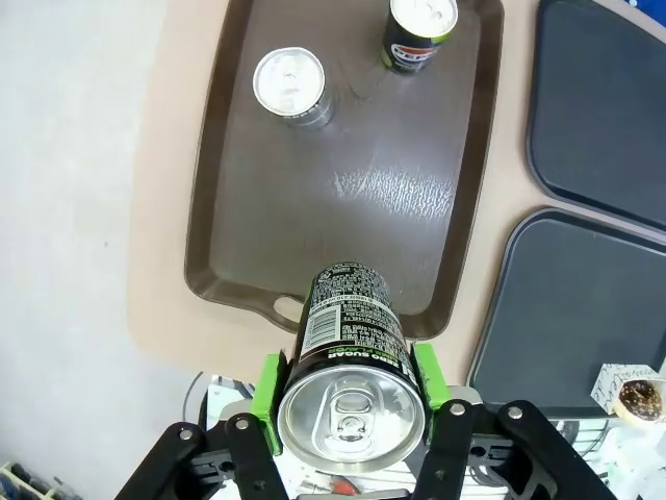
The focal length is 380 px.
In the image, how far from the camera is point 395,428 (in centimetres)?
11.6

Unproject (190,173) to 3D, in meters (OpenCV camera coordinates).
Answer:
(-0.156, -0.090, 0.388)

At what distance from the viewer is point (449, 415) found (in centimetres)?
10.0

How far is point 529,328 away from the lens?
40.3 cm

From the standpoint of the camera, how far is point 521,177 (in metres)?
0.369

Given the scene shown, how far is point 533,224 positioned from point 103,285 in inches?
57.75

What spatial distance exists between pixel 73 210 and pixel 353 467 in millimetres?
1537

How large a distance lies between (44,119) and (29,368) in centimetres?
123.8

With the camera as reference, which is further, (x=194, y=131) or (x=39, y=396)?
(x=39, y=396)

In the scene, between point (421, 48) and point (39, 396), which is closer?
point (421, 48)

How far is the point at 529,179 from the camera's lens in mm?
369

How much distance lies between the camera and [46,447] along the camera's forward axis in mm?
1568

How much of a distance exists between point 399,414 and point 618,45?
19.90 inches

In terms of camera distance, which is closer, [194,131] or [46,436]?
[194,131]

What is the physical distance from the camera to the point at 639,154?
1.141ft

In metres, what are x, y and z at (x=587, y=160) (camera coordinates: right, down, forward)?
(0.294, -0.109, 0.357)

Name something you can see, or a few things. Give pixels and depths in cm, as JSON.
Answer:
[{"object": "can", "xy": [352, 354], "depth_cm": 11.8}]

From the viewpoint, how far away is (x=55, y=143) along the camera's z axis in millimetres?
1164
